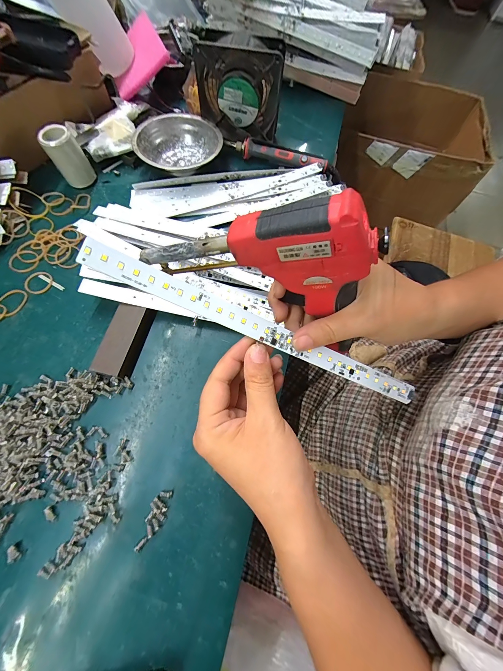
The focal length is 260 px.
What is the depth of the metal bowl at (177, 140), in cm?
39.1
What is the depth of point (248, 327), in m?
0.193
